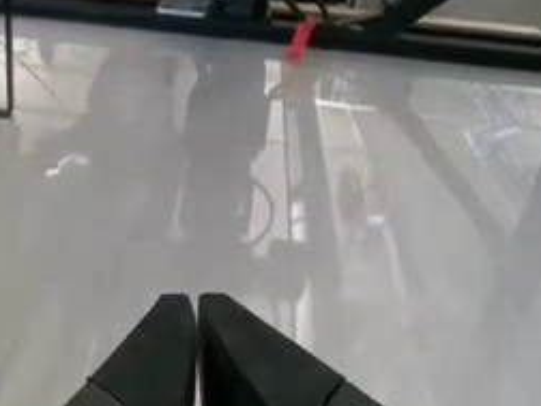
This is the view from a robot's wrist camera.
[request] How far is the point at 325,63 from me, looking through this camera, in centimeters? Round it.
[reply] I'd estimate 69 cm.
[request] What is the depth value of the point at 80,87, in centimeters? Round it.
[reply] I'd say 56 cm.
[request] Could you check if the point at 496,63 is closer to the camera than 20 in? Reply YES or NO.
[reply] NO.
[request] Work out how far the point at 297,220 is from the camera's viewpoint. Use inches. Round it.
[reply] It's 17 in away.
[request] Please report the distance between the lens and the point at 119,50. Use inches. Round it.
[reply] Looks like 25 in.
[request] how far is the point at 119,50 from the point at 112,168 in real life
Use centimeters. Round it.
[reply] The distance is about 23 cm.
